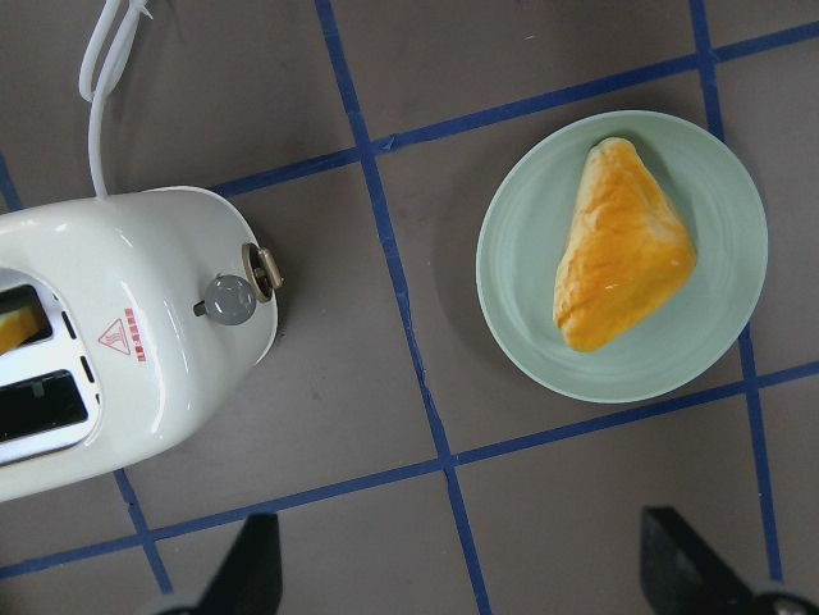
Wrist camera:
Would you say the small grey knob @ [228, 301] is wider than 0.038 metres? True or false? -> False
